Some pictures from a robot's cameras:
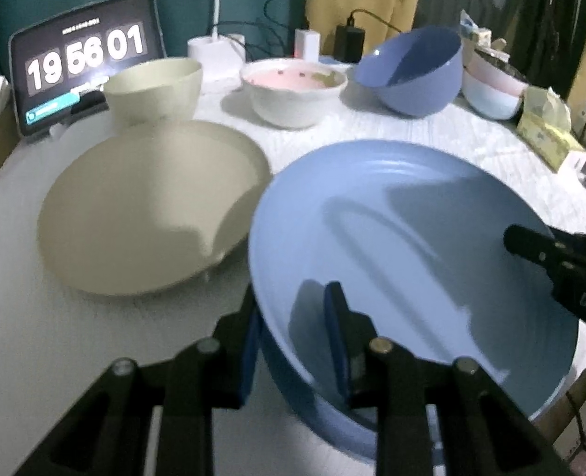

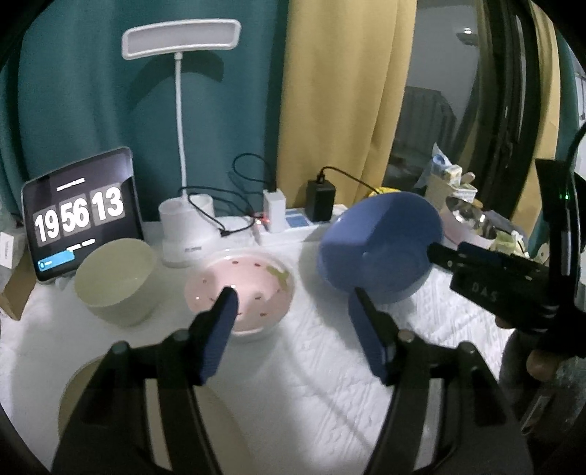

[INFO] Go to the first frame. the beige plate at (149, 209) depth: 209 millimetres
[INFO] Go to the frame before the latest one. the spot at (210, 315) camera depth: 160 millimetres
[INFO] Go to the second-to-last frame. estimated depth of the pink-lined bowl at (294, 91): 242 millimetres
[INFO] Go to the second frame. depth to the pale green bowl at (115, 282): 249 millimetres
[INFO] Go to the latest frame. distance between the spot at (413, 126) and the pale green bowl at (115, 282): 960 millimetres
